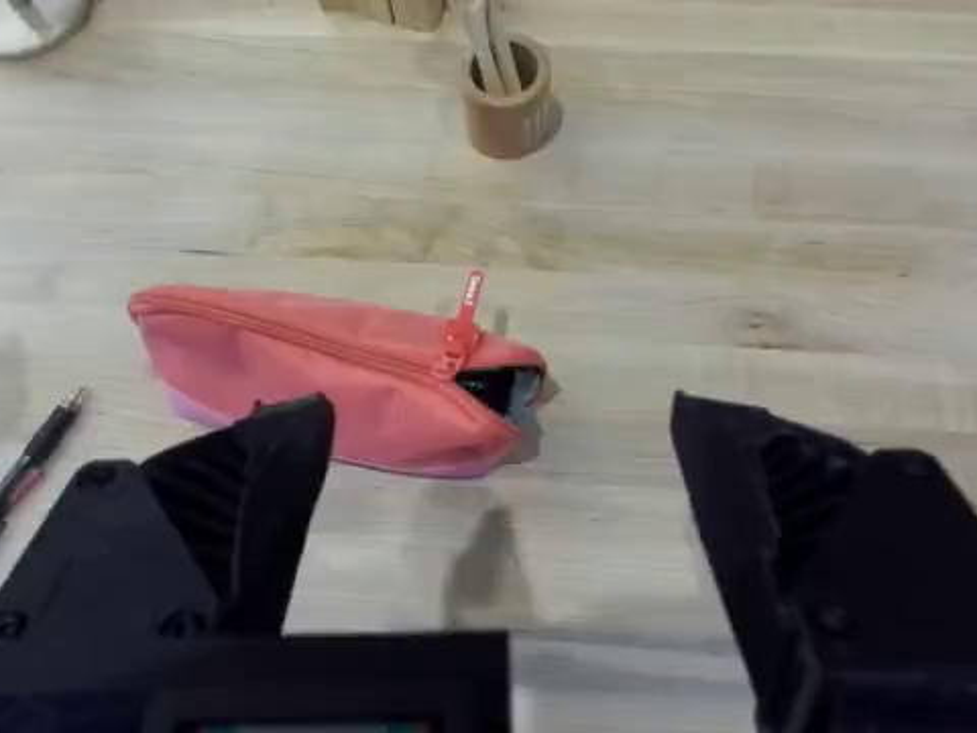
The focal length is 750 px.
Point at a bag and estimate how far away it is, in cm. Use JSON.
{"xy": [328, 377], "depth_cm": 38.7}
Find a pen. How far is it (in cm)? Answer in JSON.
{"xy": [7, 499], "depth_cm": 44.3}
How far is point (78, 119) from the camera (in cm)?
54.1
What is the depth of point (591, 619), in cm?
41.2
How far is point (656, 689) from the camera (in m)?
0.399
